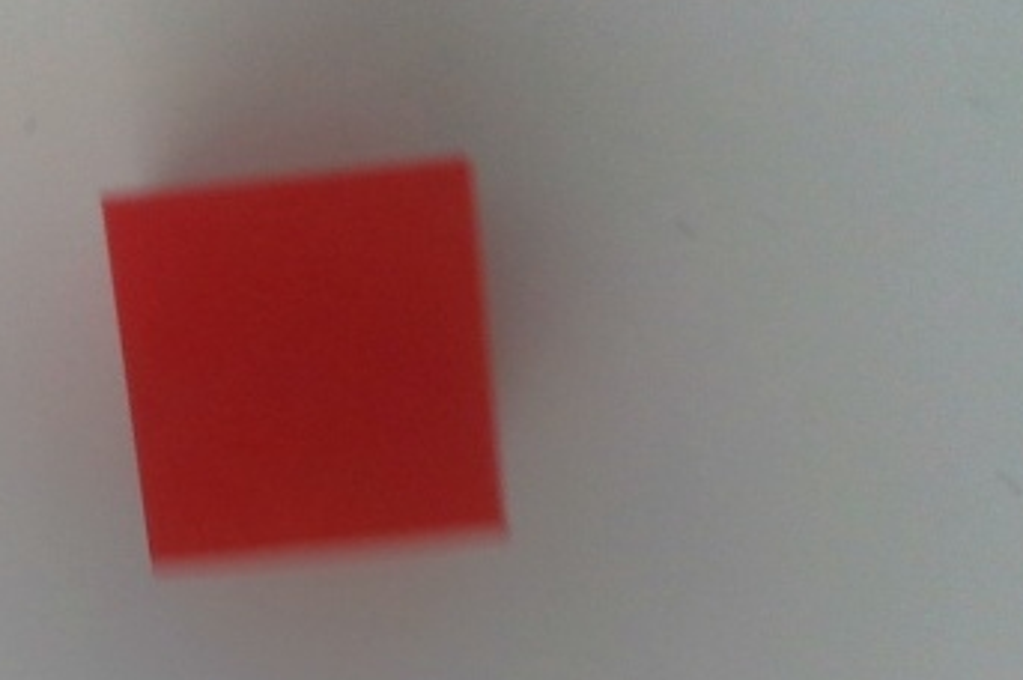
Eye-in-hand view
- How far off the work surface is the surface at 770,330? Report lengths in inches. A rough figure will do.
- 0 inches
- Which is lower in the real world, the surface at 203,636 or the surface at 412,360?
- the surface at 203,636
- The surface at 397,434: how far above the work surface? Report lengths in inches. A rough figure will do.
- 2 inches
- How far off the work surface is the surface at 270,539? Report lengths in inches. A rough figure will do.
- 2 inches
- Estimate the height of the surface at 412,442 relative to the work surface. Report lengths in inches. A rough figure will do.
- 2 inches
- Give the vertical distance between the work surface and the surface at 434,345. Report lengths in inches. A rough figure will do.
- 2 inches
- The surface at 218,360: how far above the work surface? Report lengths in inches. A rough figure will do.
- 2 inches
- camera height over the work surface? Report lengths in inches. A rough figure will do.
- 9 inches
